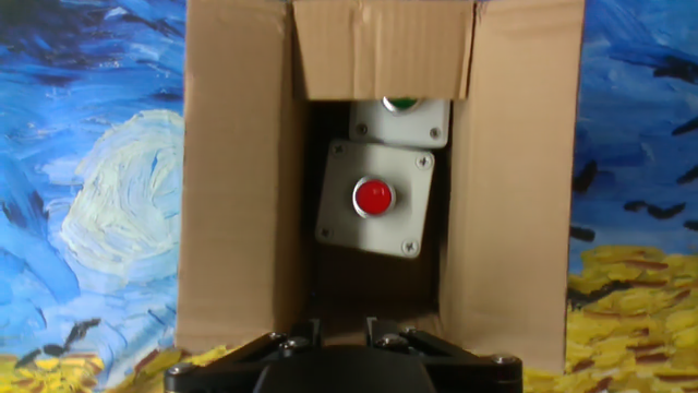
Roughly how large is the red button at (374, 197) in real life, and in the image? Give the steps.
Actual size ≈ 2.5 cm
Edges: (354, 197), (393, 197)
Size in the image = 393 - 354 = 39 px
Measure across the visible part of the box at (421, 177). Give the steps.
Actual size ≈ 20.1 cm
Edges: (184, 165), (570, 185)
Size in the image = √((570 - 184)² + (185 - 165)²) = 387 px
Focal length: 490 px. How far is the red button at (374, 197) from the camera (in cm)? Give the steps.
Depth = focal length × actual size / size in the image = 490 × 2.5 / 39 = 31.4 cm
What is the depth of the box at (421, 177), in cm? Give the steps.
Depth = focal length × actual size / size in the image = 490 × 20.1 / 387 = 25.4 cm
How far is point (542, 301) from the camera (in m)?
0.26
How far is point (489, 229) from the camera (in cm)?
27.1
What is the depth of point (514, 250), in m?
0.26
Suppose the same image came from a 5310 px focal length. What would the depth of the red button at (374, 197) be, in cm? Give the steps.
Depth = focal length × actual size / size in the image = 5310 × 2.5 / 39 = 340.4 cm
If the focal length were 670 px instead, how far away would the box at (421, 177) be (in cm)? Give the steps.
Depth = focal length × actual size / size in the image = 670 × 20.1 / 387 = 34.8 cm
